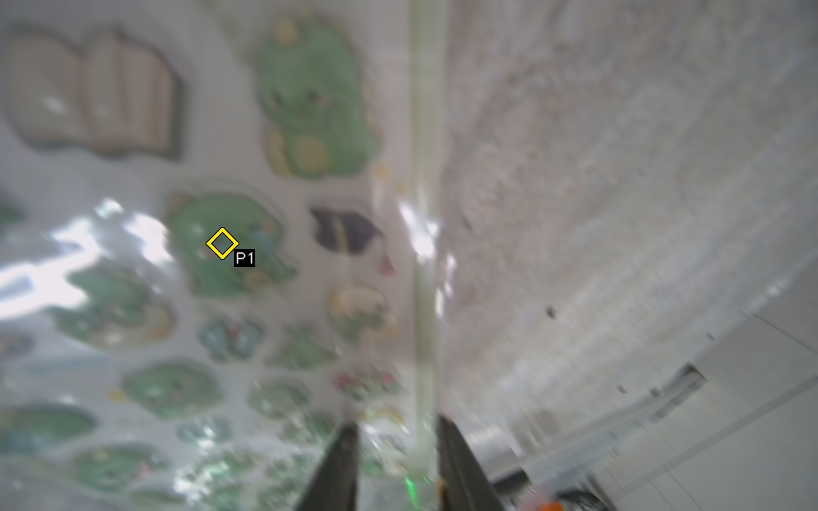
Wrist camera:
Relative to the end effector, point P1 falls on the left.
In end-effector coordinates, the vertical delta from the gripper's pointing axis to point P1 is seven centimetres up.
